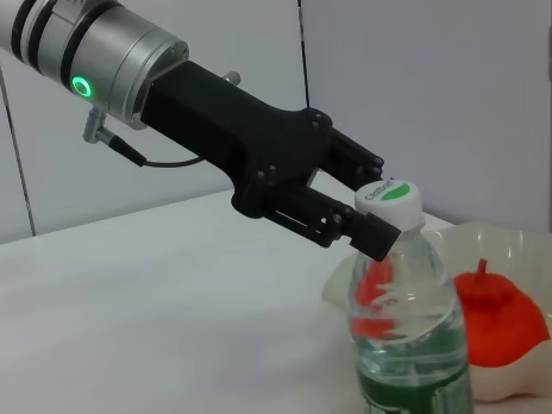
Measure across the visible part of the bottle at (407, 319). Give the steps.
Actual span ≈ 6.0 cm
Edges: (350, 325), (462, 314)
Span in pixels = √((462 - 350)² + (325 - 314)²) = 113 px
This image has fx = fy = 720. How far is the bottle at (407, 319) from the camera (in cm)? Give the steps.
Distance from the camera = focal length · actual span / span in pixels = 720 · 6.0 / 113 = 38.2 cm
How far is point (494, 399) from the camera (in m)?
0.465
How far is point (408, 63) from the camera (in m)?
0.799
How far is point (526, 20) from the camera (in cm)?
64.3
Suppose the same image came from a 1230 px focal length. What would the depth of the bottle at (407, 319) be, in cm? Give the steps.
Distance from the camera = focal length · actual span / span in pixels = 1230 · 6.0 / 113 = 65.3 cm
